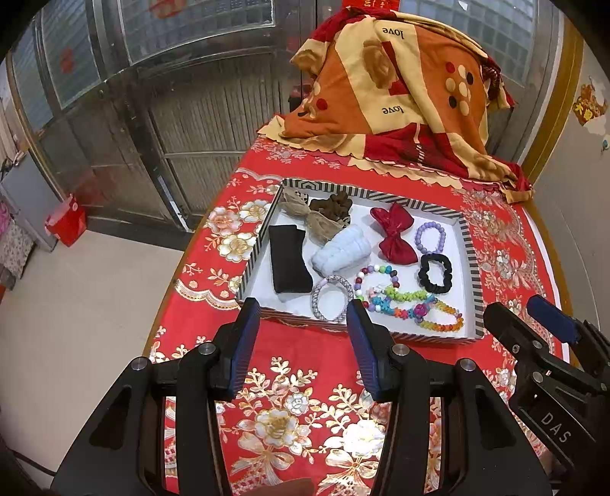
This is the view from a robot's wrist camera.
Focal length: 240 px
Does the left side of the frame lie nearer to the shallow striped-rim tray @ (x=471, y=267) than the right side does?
no

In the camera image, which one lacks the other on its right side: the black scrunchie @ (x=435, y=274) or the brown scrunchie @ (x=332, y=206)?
the black scrunchie

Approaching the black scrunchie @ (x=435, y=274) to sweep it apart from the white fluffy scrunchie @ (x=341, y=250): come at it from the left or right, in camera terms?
left

